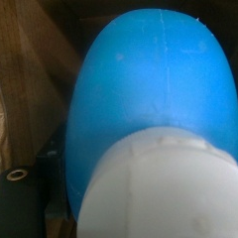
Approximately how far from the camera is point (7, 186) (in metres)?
0.072

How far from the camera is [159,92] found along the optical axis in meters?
0.078

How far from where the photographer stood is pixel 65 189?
89mm

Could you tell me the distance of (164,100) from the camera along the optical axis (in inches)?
3.05

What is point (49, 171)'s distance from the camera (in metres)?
0.086

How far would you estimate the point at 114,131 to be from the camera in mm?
79

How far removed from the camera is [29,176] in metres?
0.078

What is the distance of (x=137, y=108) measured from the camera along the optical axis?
0.078 metres

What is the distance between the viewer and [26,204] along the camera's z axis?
6.6cm
